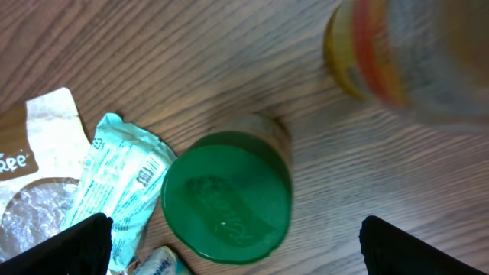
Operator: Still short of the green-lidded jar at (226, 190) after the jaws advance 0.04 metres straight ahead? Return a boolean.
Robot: false
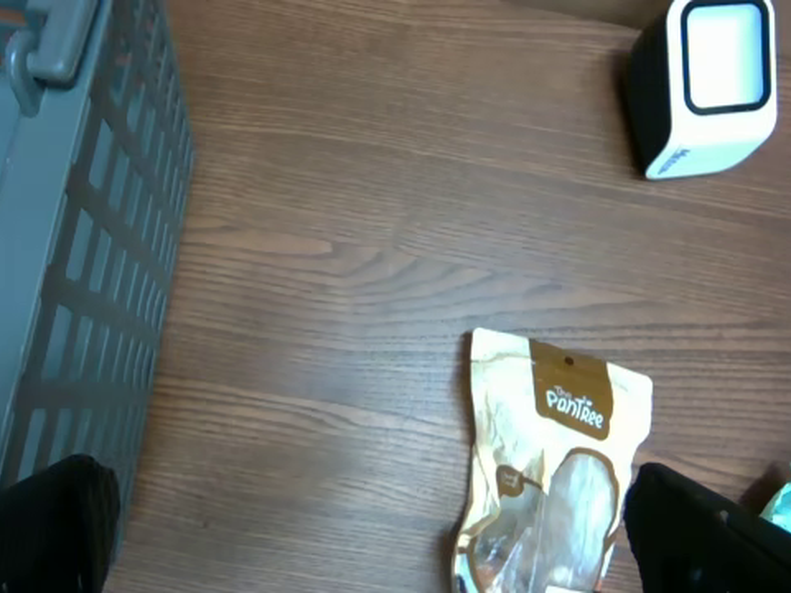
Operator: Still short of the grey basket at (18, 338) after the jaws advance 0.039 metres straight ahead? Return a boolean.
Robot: true
